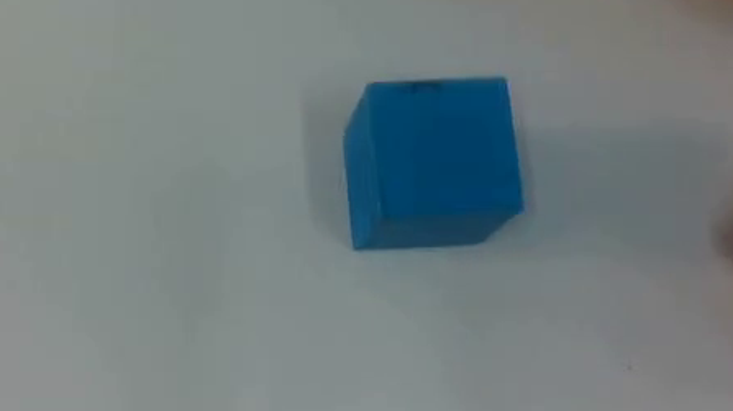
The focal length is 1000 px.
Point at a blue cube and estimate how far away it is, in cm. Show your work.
Location: (428, 144)
Edges: (347, 168), (517, 158)
Apparent span = √((517 − 347)² + (168 − 158)²) = 170 px
Physical span ≈ 6.2 cm
Depth = focal length × physical span ÷ apparent span = 1000 × 6.2 ÷ 170 = 36.5 cm
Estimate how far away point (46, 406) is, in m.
0.356
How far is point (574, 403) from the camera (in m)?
0.372
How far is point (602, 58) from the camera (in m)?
0.413
